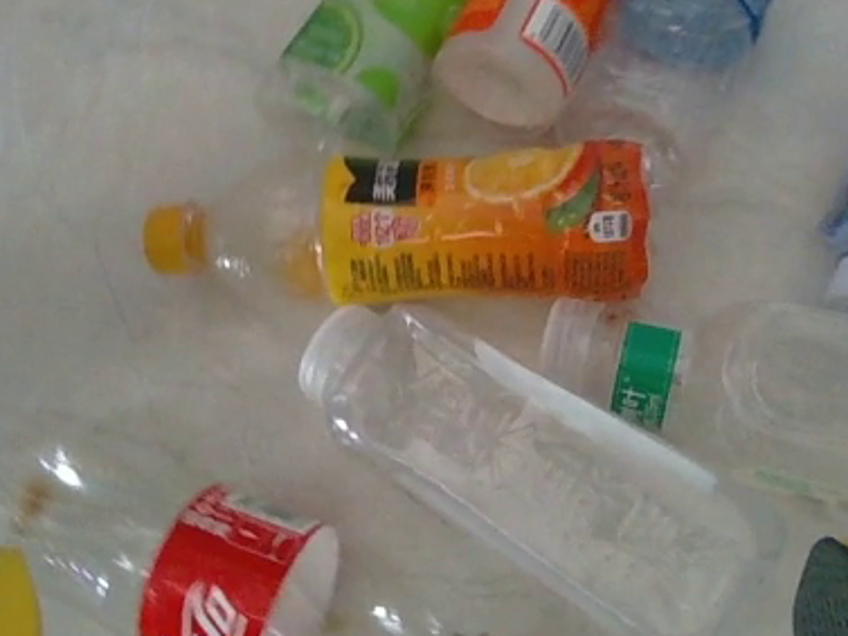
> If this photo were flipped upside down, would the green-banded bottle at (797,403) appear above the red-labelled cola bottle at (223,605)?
no
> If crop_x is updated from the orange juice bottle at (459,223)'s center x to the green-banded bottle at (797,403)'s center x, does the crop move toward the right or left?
right
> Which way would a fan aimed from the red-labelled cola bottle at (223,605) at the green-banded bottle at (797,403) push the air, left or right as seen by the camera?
right
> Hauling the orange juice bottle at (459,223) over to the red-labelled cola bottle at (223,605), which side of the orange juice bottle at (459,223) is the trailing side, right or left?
right
